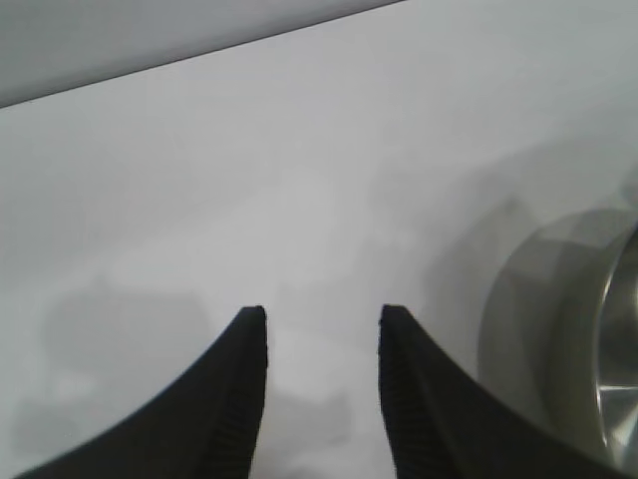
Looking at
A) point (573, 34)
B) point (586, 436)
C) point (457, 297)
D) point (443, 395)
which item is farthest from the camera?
point (573, 34)

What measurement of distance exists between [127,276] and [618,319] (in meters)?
0.284

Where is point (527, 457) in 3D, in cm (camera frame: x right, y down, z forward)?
(2.6, 3.0, 6.7)

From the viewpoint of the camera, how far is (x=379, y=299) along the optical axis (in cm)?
30.5

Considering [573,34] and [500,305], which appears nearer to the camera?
[500,305]

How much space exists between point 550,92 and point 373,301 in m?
0.205

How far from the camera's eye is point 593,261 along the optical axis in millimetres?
318

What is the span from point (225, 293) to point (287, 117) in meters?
0.118

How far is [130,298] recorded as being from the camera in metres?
0.279

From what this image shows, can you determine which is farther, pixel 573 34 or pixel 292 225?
pixel 573 34

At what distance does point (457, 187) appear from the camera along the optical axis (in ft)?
1.101

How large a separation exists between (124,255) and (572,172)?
29.3 cm

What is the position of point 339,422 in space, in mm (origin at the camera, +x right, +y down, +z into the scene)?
(8, 108, 283)

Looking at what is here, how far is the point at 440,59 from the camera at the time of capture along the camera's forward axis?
0.363m

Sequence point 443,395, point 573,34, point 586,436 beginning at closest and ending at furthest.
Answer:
point 443,395
point 586,436
point 573,34

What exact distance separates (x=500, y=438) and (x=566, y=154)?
330 millimetres

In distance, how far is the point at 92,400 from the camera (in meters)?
0.263

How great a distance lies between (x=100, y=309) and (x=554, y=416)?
0.258 m

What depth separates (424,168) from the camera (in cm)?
33.5

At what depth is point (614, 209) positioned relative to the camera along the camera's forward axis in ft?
1.156

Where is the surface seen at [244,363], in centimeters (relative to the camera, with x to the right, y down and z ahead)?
(-1.5, 2.5, 9.3)

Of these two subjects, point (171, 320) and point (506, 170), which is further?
point (506, 170)

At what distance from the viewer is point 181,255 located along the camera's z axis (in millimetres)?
291
